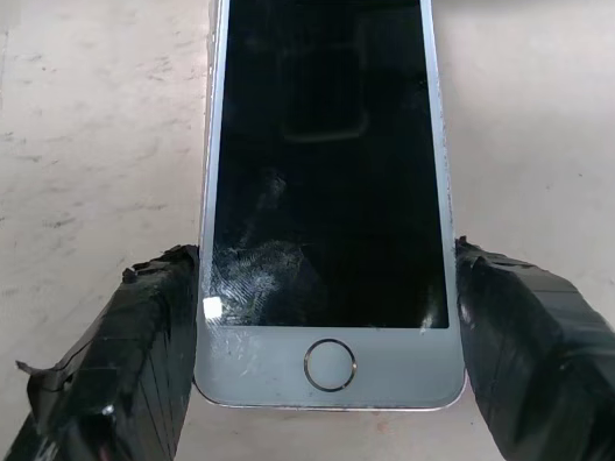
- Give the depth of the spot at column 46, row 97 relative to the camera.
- 12.0 centimeters from the camera.
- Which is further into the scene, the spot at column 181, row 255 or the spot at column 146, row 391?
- the spot at column 181, row 255
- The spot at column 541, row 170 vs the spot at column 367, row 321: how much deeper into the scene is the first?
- Approximately 3.3 centimeters.
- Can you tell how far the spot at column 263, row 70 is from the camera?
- Somewhere near 11.2 centimeters.
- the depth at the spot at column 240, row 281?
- Roughly 9.8 centimeters from the viewpoint.
